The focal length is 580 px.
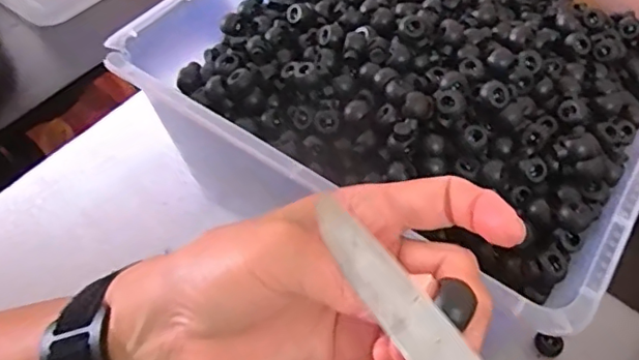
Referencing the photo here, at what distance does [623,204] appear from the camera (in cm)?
27.9

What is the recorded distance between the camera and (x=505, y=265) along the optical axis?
0.315m

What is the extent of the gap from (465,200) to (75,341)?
17.0 centimetres

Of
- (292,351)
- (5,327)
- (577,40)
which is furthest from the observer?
(577,40)

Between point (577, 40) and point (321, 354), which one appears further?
point (577, 40)

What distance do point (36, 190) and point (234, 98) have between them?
195 mm

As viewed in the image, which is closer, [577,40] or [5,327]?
[5,327]

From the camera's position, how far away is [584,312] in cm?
24.8

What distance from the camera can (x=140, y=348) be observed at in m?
0.243

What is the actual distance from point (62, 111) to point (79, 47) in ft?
0.210

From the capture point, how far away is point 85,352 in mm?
250

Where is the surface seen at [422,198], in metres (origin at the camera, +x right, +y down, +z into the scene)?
(0.042, 0.007, 0.234)

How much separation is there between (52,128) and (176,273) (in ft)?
1.231

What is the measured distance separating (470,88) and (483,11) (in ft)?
0.220

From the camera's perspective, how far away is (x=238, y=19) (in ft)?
1.353

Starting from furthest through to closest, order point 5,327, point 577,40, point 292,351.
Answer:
1. point 577,40
2. point 5,327
3. point 292,351

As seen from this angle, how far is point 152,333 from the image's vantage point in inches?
9.40

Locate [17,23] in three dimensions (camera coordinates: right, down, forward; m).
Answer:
(-0.298, -0.158, 0.586)

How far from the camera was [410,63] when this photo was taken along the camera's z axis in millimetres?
361

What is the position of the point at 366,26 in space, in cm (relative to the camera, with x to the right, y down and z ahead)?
(3.2, -10.5, 38.6)

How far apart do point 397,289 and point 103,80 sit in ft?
1.548

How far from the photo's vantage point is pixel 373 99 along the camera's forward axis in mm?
352

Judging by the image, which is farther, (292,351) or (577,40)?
(577,40)
